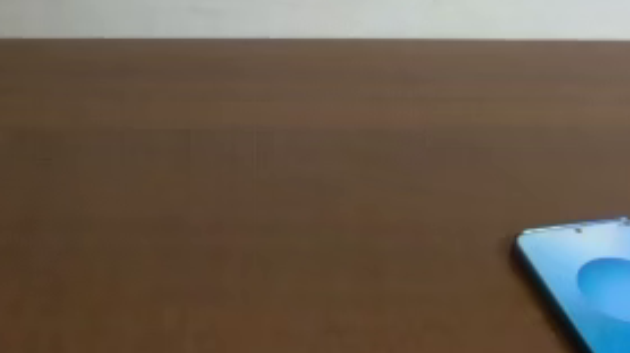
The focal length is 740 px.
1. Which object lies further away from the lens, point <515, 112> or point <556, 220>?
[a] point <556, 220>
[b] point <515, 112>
b
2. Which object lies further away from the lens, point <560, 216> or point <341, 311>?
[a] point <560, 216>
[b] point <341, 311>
a
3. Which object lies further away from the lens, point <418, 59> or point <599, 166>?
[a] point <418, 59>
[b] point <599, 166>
a
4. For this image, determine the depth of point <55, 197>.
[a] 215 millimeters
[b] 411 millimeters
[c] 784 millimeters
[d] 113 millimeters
b
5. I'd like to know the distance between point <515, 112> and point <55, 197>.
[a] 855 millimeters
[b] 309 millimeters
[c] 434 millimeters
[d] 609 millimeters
b
